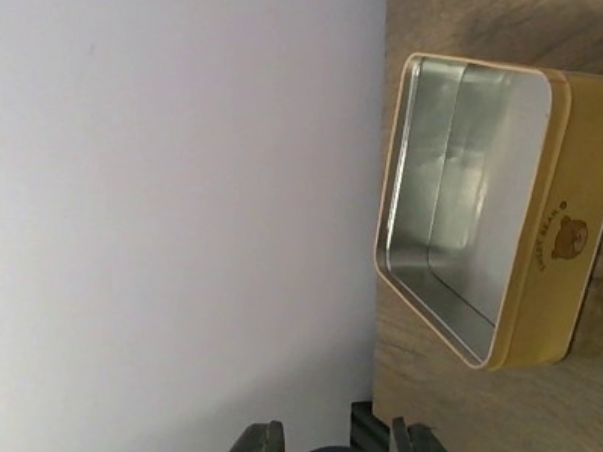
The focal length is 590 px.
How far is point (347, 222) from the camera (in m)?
0.695
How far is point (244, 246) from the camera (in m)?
0.658
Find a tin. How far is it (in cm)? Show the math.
Location: (497, 229)
Opposite edges: (472, 365), (522, 67)
Apparent size = √((522 − 472)² + (365 − 67)²) = 302 px
Actual size ≈ 21.2 cm
Distance from the camera = focal length × actual size ÷ apparent size = 590 × 21.2 ÷ 302 = 41.4 cm
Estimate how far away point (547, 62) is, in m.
0.391
